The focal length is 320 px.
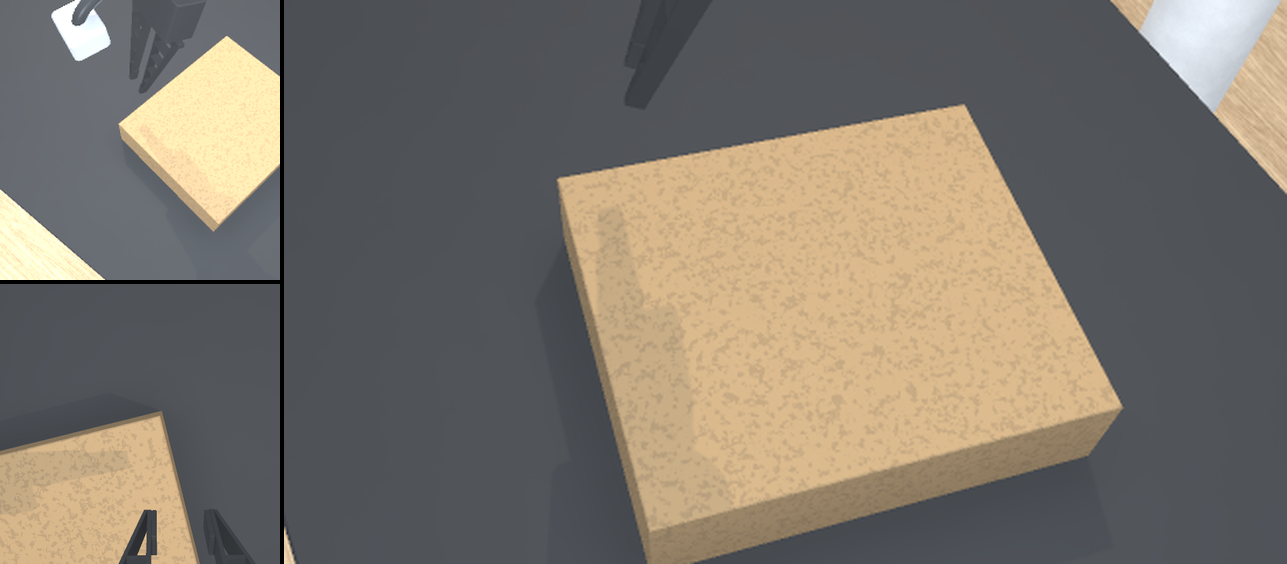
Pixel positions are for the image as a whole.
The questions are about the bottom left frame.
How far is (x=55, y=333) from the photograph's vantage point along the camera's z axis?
256mm

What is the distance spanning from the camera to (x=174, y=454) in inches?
10.11

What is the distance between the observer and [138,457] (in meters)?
0.202

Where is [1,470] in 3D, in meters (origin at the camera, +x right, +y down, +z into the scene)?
(-0.090, 0.031, 0.211)

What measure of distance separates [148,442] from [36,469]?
75 millimetres

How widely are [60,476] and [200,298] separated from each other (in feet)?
0.546

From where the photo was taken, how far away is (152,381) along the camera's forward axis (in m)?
0.253

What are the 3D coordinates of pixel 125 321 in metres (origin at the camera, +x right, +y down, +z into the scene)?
(-0.012, -0.080, 0.250)

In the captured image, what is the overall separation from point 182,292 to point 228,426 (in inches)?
4.32

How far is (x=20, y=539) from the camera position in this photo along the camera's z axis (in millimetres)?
215

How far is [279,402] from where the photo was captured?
245mm

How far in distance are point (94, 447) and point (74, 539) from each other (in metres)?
0.063

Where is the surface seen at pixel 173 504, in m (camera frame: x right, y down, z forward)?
(0.022, 0.052, 0.203)

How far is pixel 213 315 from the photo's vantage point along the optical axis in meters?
0.244

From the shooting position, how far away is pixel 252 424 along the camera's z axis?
249 mm

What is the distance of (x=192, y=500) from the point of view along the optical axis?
0.259 m

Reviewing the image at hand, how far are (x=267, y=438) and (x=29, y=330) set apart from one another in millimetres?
208
